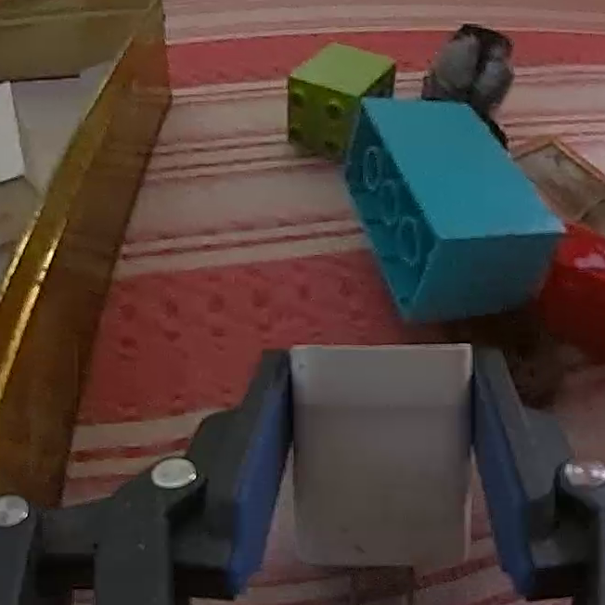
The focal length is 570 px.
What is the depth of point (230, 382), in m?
0.15
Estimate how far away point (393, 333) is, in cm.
16.7
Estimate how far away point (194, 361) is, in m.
0.15
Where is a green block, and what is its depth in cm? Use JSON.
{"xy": [327, 88], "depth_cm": 20.8}
